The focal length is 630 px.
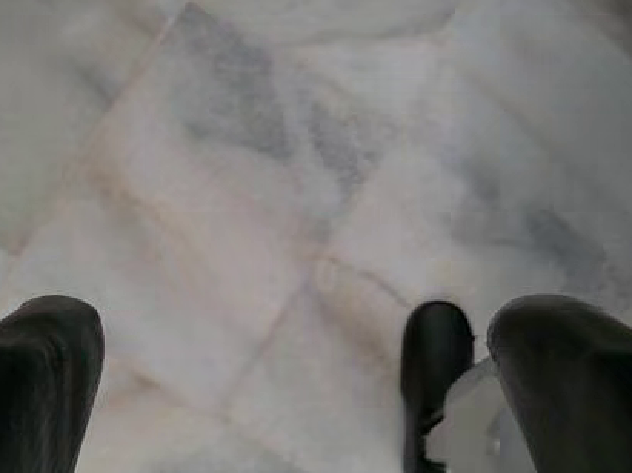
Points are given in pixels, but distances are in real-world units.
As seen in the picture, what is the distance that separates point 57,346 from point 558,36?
26.90 inches

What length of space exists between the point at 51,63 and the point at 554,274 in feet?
1.845

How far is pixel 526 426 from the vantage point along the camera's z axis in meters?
0.096

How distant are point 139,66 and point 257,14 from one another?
0.134 m

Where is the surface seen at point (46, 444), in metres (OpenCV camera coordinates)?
(-0.033, 0.025, 0.071)

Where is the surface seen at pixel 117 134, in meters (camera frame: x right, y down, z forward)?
(-0.207, -0.106, 0.644)

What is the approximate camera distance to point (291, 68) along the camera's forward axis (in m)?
0.655

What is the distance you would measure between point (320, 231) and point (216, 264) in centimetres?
11.2

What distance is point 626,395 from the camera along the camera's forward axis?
71 mm

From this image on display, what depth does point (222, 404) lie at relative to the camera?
61.6 cm

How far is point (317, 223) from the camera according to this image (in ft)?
2.103

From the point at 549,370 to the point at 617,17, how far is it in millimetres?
683

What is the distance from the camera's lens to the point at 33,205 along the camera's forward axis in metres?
0.635

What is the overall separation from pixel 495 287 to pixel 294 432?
0.249 metres

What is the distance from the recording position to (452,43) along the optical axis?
2.172 feet

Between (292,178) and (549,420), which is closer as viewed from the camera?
(549,420)

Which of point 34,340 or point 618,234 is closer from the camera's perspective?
point 34,340

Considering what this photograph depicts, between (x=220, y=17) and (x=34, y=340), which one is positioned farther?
(x=220, y=17)

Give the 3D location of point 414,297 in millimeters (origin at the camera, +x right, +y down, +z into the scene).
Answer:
(98, 63, 637)

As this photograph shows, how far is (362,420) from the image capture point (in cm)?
61.9

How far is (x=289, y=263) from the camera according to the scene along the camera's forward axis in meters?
0.636
